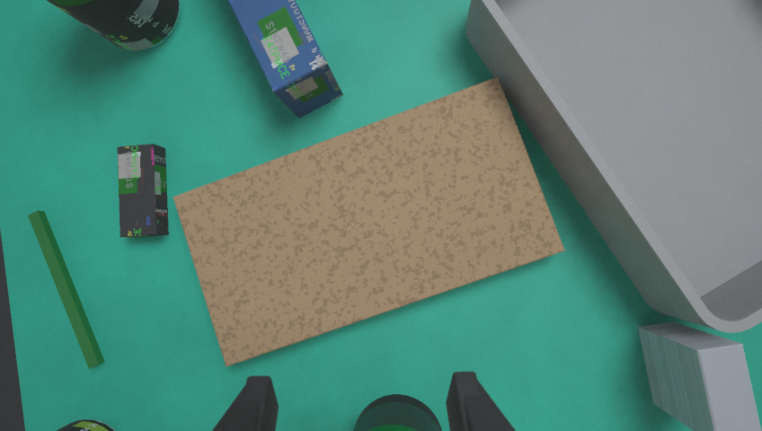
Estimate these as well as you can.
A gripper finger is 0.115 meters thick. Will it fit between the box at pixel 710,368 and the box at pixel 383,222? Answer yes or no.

No.

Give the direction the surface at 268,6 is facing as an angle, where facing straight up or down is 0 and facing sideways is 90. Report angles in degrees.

Roughly 0 degrees.

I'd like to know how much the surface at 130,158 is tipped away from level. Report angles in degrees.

Roughly 0 degrees.

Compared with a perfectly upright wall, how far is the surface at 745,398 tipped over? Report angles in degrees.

Roughly 90 degrees.

